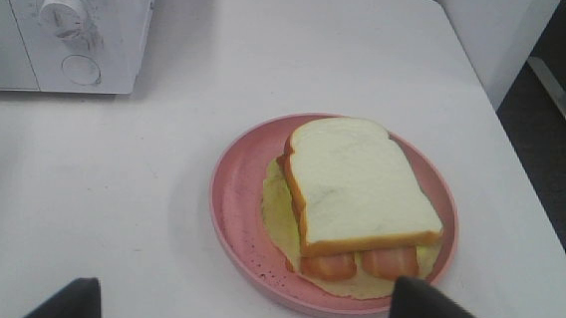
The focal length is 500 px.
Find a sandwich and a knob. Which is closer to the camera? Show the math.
Sandwich: pixel (352, 222), depth ~ 37.6 cm
Knob: pixel (64, 16), depth ~ 42.7 cm
Depths: 37.6 < 42.7
Closer to the camera: sandwich
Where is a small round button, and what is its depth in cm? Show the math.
Pixel: (80, 69)
Opposite edges: (62, 69), (99, 69)
Span in the image = 99 - 62 = 37 px
Actual span ~ 3.5 cm
Distance = focal length * actual span / span in the image = 500 * 3.5 / 37 = 47.3 cm
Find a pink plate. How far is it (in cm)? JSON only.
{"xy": [239, 172], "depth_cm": 45.5}
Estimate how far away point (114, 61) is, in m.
0.482
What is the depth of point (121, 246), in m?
0.415
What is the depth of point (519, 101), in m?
1.753
